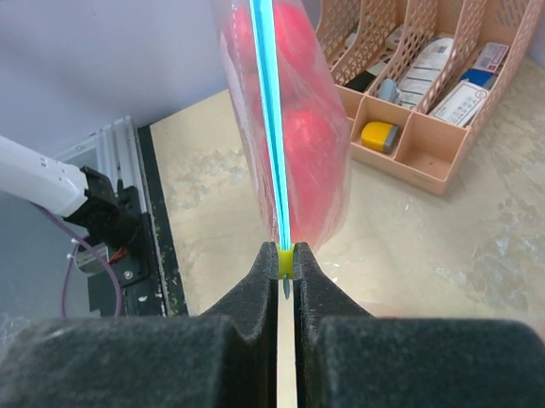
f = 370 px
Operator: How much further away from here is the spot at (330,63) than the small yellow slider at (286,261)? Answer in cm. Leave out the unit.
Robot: 61.6
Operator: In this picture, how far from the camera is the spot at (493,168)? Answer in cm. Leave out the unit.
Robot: 54.8
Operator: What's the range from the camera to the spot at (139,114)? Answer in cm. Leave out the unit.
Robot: 83.3
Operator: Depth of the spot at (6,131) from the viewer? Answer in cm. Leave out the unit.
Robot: 75.6
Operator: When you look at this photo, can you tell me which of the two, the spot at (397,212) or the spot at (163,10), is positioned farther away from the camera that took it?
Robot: spot at (163,10)
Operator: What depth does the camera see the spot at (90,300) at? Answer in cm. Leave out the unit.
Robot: 63.5
